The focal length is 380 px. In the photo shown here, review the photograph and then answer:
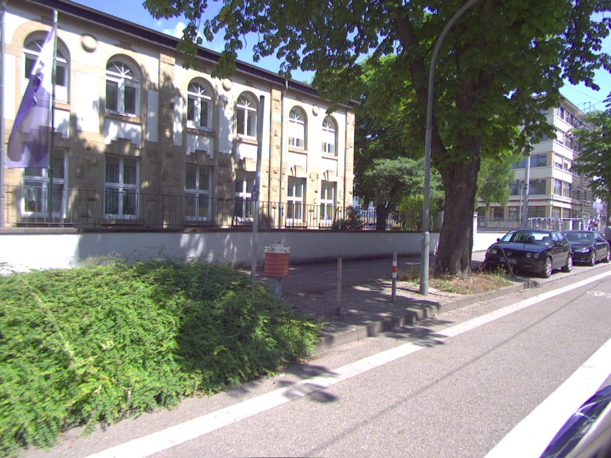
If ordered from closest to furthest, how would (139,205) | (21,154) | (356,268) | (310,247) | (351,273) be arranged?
(21,154) → (351,273) → (356,268) → (310,247) → (139,205)

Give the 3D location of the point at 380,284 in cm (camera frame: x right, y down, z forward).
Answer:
(161, 117, 838)

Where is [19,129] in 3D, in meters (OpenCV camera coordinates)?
(-5.87, -1.96, 7.40)

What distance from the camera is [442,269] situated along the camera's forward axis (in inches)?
374

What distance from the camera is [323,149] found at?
21297mm

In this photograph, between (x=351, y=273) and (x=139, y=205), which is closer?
(x=351, y=273)

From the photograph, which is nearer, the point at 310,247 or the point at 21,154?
the point at 21,154

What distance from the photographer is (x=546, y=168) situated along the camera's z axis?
198 feet

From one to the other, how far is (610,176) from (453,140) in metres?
18.0

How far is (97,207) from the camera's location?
12.8 meters

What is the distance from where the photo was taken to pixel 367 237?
1348cm

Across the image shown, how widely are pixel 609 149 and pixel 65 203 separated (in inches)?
1022

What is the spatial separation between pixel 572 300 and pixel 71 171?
14284 mm

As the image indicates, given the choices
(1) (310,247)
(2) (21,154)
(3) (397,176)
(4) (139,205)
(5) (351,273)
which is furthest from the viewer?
(3) (397,176)

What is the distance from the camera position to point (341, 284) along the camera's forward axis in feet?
27.1

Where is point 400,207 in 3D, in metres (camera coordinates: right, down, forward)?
(4.40, -0.96, 18.07)

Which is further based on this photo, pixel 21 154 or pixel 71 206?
pixel 71 206

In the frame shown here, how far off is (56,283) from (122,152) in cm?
1107

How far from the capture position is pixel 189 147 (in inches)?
599

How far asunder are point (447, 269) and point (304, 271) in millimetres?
3464

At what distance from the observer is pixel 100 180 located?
12.8 meters

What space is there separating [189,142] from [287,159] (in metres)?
5.27

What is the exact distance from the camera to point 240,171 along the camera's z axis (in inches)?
695
